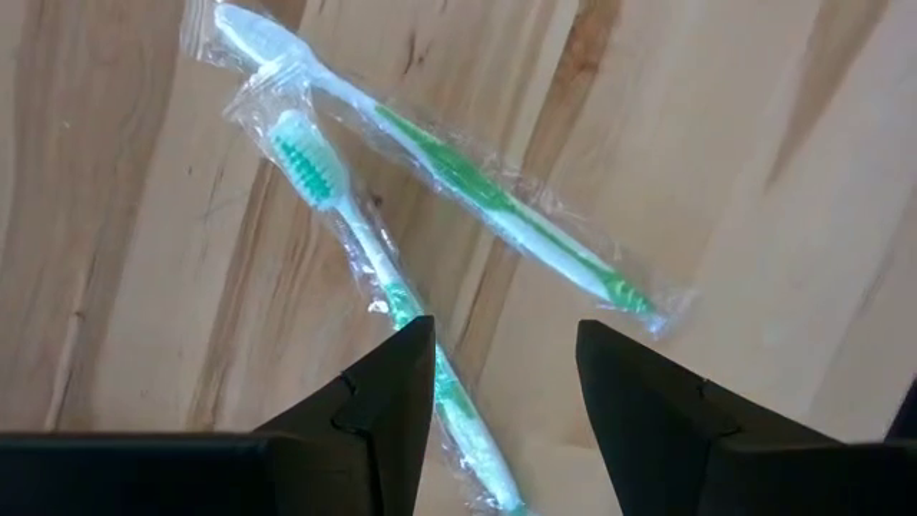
- Please check if the fingers are aligned to the toothbrush @ (313,166) within 0.028 metres. Answer yes or no.
- No
